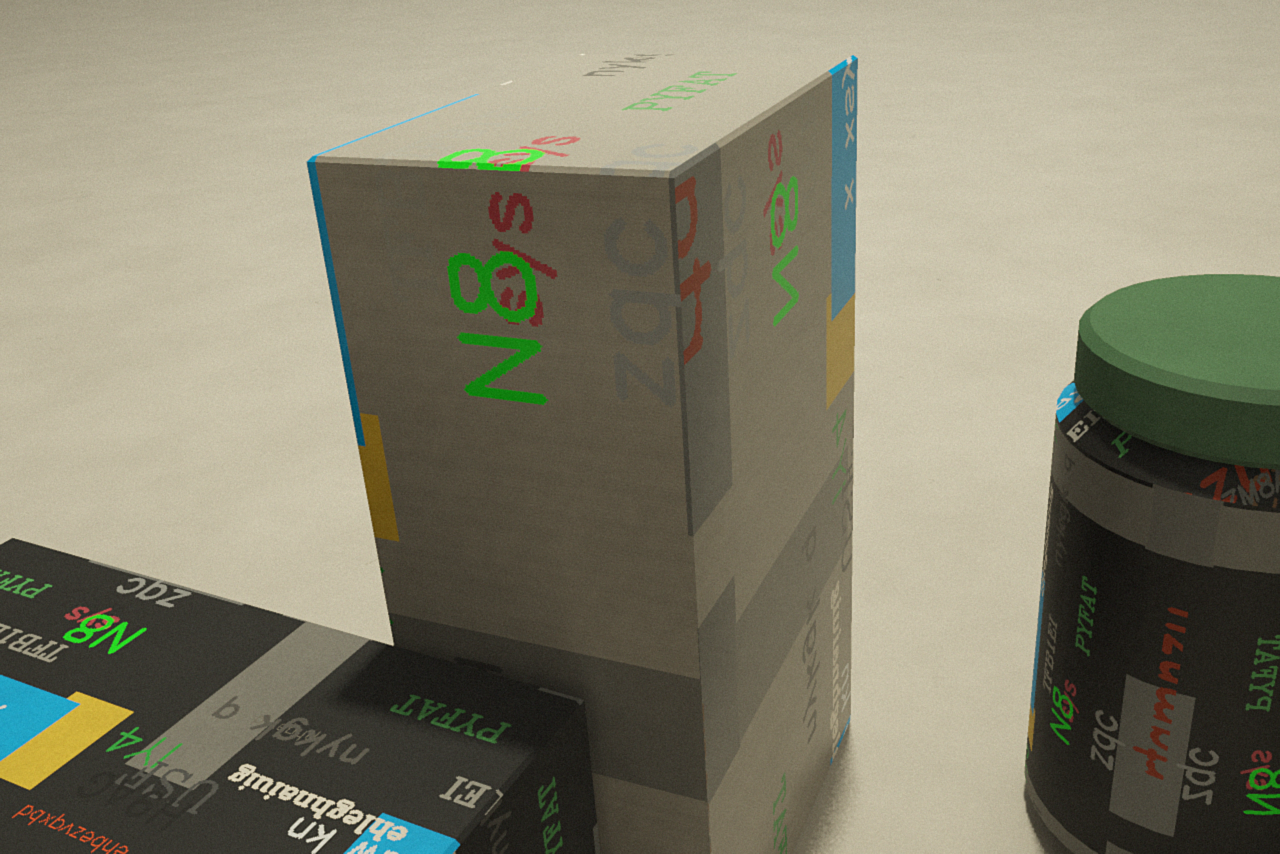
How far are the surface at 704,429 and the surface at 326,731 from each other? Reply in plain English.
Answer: Looks like 8.4 centimetres.
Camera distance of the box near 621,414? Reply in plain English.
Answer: I'd say 19.1 centimetres.
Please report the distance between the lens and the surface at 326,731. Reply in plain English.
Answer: Approximately 21.1 centimetres.
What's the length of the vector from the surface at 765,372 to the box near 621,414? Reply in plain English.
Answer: About 3.9 centimetres apart.
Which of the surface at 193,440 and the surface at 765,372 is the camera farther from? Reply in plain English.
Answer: The more distant is the surface at 193,440.
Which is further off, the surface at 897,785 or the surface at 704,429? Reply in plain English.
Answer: That would be the surface at 897,785.
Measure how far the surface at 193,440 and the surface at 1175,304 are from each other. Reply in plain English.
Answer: 39.5 centimetres or so.
